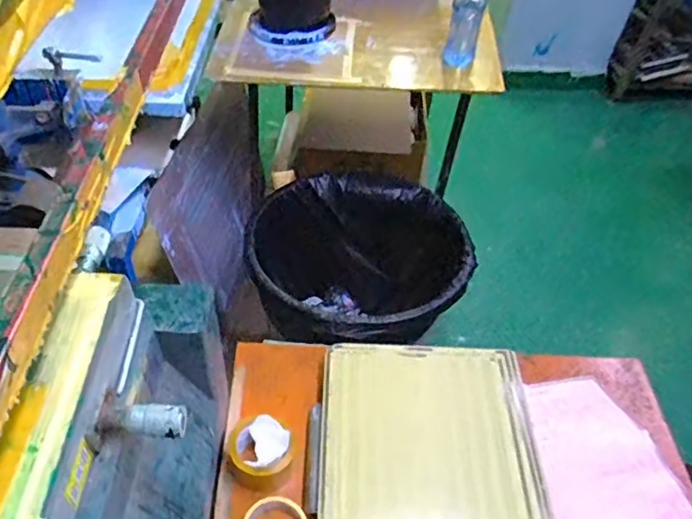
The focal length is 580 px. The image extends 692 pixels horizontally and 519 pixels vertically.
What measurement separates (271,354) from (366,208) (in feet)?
2.182

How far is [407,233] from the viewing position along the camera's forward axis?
1.598 meters

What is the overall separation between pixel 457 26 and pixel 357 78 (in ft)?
0.807

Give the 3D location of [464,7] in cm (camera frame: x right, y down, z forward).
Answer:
(25.2, -54.8, 137.6)

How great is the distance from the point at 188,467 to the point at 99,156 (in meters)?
0.555

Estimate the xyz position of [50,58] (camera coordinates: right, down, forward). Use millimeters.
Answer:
(-594, -403, 1147)

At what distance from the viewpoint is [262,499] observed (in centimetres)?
81.6

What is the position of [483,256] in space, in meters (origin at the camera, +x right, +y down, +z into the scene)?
(0.500, -0.005, 2.227)

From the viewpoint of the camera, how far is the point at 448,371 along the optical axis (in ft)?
3.243

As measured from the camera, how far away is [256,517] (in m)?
0.822

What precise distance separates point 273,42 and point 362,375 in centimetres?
89.7

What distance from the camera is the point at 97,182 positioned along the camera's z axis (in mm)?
278

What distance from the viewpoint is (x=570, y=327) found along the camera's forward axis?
2119mm

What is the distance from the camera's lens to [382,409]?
933mm

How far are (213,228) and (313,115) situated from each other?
23.91 inches

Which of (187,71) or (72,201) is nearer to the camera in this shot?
(72,201)

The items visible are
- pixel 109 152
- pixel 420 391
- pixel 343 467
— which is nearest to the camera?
pixel 109 152

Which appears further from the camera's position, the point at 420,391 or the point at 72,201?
the point at 420,391

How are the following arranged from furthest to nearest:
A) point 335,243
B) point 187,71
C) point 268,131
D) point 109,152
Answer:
point 268,131, point 335,243, point 187,71, point 109,152

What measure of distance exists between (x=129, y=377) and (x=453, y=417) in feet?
1.704

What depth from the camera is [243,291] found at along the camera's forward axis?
1.878 m

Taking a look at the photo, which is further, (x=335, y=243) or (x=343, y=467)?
(x=335, y=243)

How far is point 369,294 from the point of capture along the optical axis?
166.6 cm
